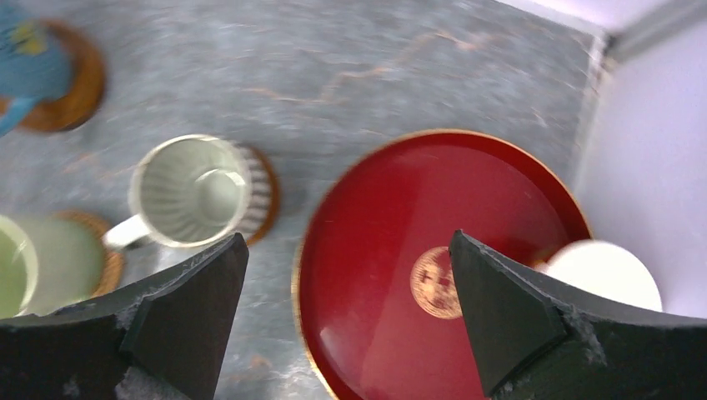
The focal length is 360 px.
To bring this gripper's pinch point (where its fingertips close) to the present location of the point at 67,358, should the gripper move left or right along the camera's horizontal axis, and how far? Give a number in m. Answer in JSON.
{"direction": "left", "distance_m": 0.043}

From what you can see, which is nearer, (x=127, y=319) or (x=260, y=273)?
(x=127, y=319)

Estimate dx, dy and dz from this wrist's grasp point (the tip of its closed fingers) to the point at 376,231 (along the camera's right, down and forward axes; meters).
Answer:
(0.026, 0.013, 0.211)

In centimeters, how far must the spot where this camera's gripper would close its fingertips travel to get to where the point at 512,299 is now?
7.2

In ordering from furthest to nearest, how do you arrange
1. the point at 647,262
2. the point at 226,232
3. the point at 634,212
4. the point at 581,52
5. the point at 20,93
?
the point at 581,52, the point at 634,212, the point at 647,262, the point at 20,93, the point at 226,232

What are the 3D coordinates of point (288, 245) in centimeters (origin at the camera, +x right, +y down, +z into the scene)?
(-6.2, 4.3, 35.5)

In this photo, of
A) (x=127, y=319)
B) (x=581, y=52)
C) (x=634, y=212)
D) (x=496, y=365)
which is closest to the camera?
(x=127, y=319)

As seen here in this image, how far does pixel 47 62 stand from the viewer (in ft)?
0.974

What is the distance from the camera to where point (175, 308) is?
3.53 inches

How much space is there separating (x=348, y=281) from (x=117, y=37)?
1.093ft

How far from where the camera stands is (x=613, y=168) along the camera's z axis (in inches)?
14.96

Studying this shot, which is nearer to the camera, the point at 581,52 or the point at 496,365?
the point at 496,365

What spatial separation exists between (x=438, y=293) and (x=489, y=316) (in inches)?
10.38

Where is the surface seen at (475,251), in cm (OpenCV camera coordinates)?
(4.2, 1.7, 12.1)

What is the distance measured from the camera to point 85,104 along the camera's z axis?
0.339 m

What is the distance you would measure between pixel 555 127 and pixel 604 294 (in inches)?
7.05

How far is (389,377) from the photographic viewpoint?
350 millimetres

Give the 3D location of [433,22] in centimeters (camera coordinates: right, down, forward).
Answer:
(8.8, -19.1, 38.3)

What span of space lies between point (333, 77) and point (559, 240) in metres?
0.290

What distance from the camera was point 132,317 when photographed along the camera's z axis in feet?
0.237

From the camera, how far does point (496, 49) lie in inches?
15.26

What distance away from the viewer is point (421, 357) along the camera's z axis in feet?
1.164

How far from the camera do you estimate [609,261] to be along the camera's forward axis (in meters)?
0.303

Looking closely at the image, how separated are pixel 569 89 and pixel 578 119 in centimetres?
3.4

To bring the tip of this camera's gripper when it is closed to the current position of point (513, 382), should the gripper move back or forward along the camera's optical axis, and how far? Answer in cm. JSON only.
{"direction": "back", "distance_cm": 5.6}

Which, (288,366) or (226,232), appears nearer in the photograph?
(226,232)

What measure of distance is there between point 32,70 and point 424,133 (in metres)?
0.336
